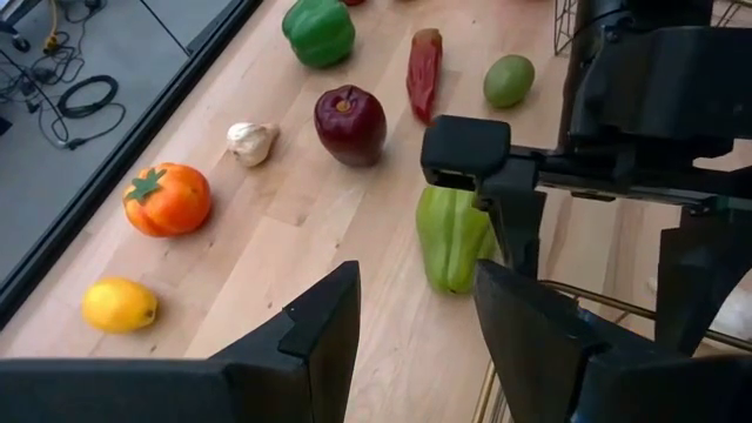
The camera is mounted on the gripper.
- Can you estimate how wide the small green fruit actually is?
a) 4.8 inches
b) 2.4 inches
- b
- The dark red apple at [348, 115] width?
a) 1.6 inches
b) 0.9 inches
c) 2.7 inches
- c
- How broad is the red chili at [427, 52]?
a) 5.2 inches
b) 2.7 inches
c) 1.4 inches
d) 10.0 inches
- c
